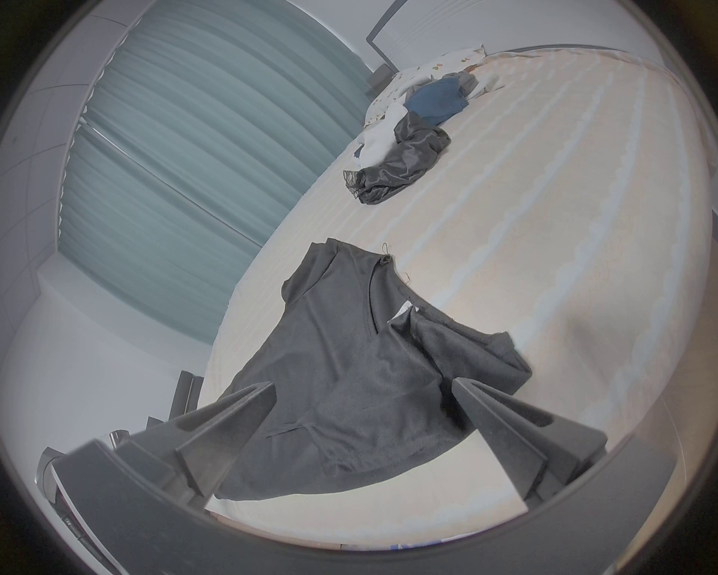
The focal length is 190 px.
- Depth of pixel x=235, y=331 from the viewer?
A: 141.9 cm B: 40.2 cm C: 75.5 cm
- C
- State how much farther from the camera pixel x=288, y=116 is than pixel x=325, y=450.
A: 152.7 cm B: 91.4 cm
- B
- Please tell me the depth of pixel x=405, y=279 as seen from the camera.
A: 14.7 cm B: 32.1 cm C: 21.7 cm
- C
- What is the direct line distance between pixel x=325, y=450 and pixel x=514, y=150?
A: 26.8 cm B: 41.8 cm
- B
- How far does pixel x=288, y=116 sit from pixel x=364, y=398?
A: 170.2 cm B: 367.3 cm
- A
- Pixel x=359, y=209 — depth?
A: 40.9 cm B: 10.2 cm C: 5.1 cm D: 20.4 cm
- A
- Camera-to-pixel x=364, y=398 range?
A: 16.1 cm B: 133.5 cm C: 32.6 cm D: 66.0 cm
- A
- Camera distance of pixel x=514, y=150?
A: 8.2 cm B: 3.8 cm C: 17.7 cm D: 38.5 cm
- C
